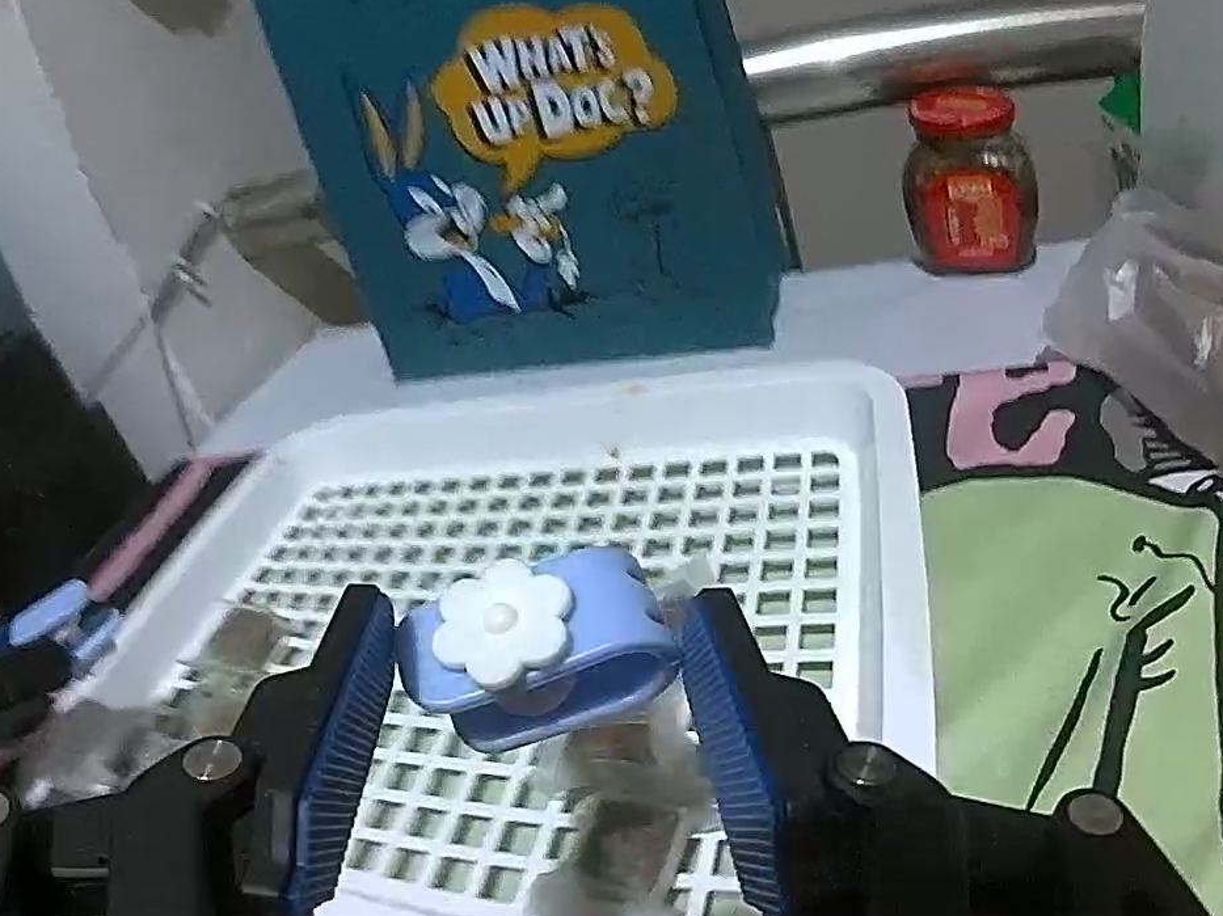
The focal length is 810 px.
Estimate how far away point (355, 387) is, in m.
0.557
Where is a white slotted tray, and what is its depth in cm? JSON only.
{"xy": [785, 473], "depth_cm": 31.1}
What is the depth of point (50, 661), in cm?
21.7
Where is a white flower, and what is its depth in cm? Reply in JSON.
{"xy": [501, 621], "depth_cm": 11.4}
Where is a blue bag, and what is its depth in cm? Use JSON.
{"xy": [509, 60], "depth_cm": 42.2}
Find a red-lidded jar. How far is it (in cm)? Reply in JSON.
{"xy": [968, 167], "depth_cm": 38.4}
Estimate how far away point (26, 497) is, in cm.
52.0
